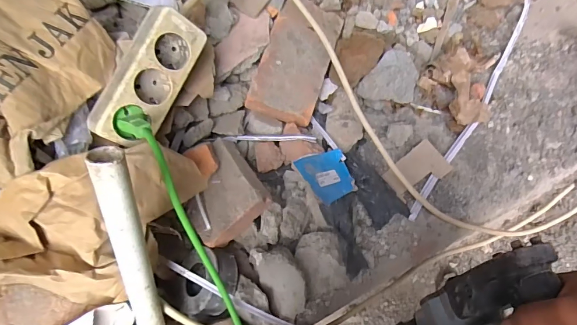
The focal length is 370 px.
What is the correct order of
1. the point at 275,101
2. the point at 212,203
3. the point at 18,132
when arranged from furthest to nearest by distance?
1. the point at 275,101
2. the point at 212,203
3. the point at 18,132

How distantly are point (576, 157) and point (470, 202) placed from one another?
20.0 cm

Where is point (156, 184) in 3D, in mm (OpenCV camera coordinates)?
(-139, 24, 432)

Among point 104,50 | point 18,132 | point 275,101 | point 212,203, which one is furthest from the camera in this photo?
point 275,101

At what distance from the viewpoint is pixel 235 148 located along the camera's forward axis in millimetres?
553

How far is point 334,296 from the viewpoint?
529mm

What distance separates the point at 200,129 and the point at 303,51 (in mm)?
196

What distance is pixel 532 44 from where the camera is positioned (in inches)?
25.89

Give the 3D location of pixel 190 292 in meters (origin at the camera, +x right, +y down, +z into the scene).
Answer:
(-0.125, 0.171, 0.510)

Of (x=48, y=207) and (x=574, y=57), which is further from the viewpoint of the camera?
(x=574, y=57)

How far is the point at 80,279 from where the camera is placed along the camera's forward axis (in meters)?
0.395

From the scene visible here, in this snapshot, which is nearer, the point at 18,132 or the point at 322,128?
the point at 18,132

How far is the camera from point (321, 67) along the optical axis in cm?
58.4

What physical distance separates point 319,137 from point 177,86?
9.06 inches

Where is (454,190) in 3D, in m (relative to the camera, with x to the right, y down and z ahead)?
(0.264, 0.044, 0.559)

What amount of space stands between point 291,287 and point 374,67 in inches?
13.75

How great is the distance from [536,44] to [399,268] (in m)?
0.504

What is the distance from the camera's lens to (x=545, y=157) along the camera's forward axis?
21.66 inches

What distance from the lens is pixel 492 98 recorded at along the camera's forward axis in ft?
1.957

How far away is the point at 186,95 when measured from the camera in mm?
494

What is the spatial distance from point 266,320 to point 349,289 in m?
0.125

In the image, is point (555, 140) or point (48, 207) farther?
point (555, 140)

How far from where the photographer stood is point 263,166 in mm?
551
